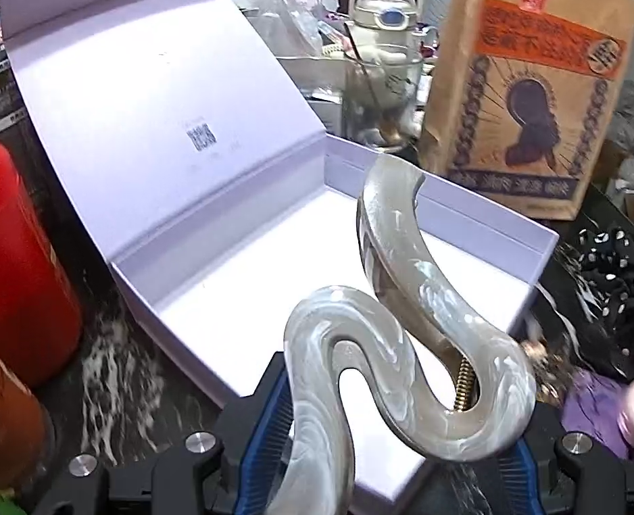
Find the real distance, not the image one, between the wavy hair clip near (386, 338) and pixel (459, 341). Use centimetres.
2 cm
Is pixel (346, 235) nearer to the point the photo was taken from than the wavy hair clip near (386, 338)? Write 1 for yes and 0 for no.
0
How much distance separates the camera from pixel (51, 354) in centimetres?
25 cm
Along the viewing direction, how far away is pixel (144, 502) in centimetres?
7 cm
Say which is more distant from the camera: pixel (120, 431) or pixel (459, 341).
pixel (120, 431)
